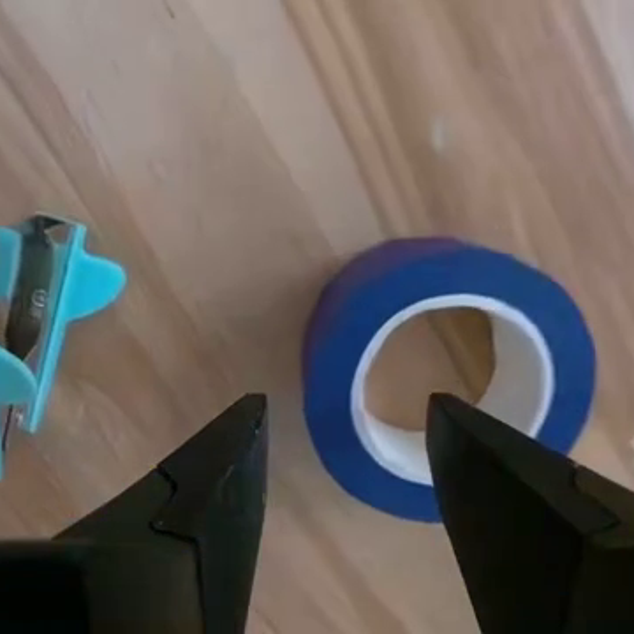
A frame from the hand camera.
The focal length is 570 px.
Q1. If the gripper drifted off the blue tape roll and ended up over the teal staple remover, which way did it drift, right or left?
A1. left

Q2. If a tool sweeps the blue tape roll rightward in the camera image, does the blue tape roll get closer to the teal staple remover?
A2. no

